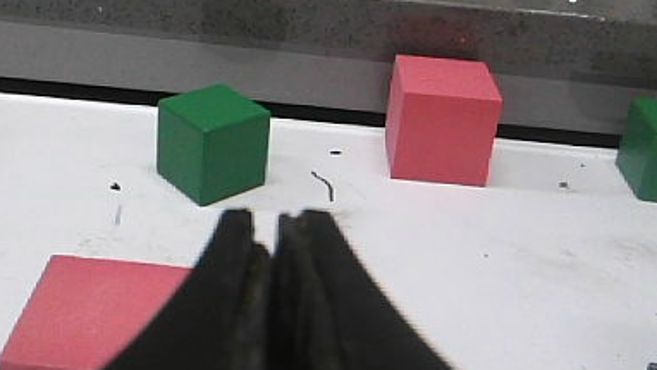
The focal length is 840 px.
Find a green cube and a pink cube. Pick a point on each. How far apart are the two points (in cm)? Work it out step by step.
Green cube: at (212, 129), depth ≈ 46.3 cm
Pink cube: at (446, 100), depth ≈ 50.4 cm
Offset in the image plane ≈ 13.7 cm
Depth offset = 50.4 − 46.3 = 4.1 cm
Straight-line distance = √(offset in the image plane² + depth offset²) = √(13.7² + 4.1²) = 14.3 cm
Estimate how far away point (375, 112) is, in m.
0.593
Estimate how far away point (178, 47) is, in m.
0.579
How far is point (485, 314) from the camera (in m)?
0.415
